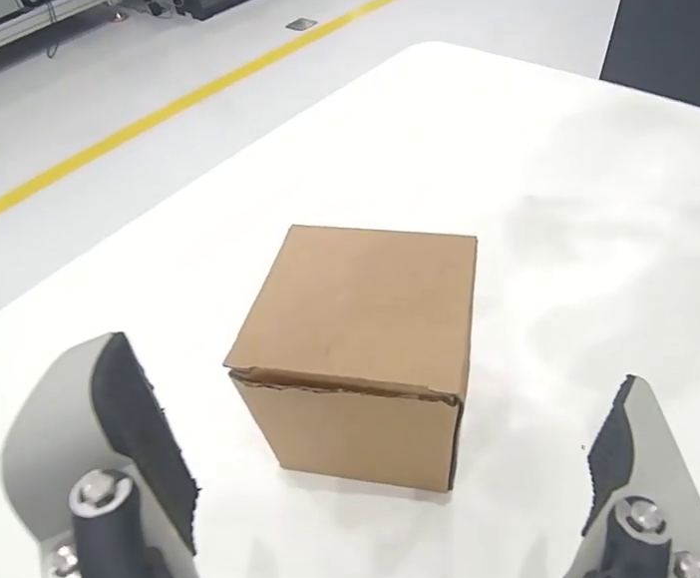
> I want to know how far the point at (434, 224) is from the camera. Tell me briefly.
It's 336 millimeters away.
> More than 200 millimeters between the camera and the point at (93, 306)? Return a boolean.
true
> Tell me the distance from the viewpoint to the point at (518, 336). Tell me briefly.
Looks like 262 millimeters.
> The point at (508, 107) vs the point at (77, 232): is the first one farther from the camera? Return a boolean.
false
